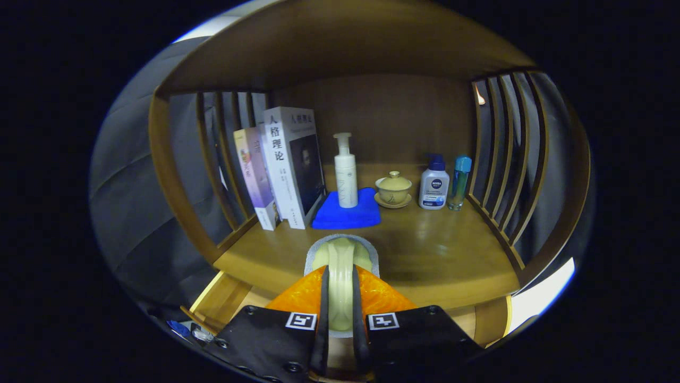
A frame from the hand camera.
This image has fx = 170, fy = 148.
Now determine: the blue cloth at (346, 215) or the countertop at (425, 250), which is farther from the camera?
blue cloth
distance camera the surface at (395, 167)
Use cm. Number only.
42
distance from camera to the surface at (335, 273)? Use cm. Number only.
12
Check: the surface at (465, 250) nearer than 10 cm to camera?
no
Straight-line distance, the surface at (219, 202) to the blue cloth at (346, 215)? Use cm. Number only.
26
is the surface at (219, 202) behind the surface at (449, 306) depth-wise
yes
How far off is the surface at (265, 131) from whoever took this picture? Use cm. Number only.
26
